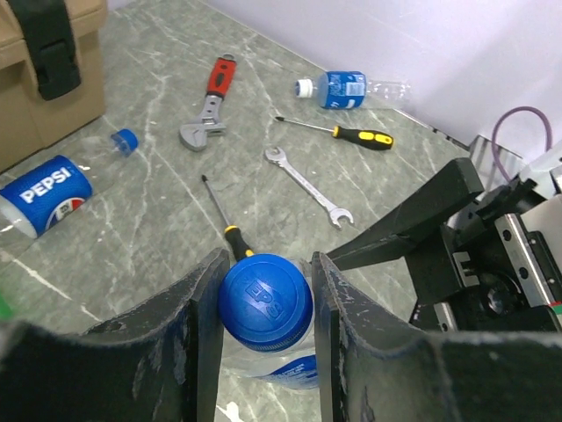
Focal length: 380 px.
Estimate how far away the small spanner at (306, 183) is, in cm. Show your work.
Actual size ≈ 15.2 cm
Edge pixels: (270, 148), (340, 217)
Size in the image = √((340 − 270)² + (217 − 148)²) = 98 px
Distance = focal length × actual size ÷ size in the image = 380 × 15.2 ÷ 98 = 58.9 cm
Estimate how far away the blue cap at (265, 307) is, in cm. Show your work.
Actual size ≈ 3.1 cm
Edge pixels: (265, 254), (265, 351)
Size in the image = 351 − 254 = 97 px
Distance = focal length × actual size ÷ size in the image = 380 × 3.1 ÷ 97 = 12.1 cm
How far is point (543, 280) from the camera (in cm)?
17.3
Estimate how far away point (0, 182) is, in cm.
44.6
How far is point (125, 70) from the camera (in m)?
0.61
